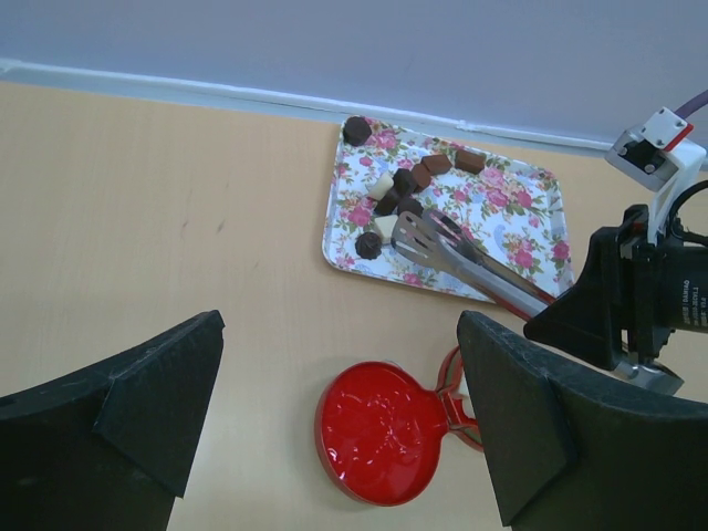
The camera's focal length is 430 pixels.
The pink-flowered tray @ 521,215 — depth?
1. 25.3 cm
2. 113.4 cm
3. 53.6 cm
4. 240.0 cm
3
What depth does the camera see point 606,365 at?
1. 5.5 cm
2. 9.6 cm
3. 30.1 cm
4. 17.0 cm
3
Checking: how far is point 534,279 from my camera right now?
1. 49.8 cm
2. 28.2 cm
1
In this picture, how far from the camera is point 474,35?
1. 48.0 cm
2. 170.6 cm
3. 90.5 cm
1
how far is the pink-flowered tray @ 521,215 from point 423,451 in real life
1. 31.9 cm
2. 62.8 cm
3. 16.2 cm
1
Depth estimate for point 392,169, please.
1. 93.8 cm
2. 50.6 cm
2
Is point 637,372 or is point 434,462 the farther one from the camera?
1. point 434,462
2. point 637,372
1
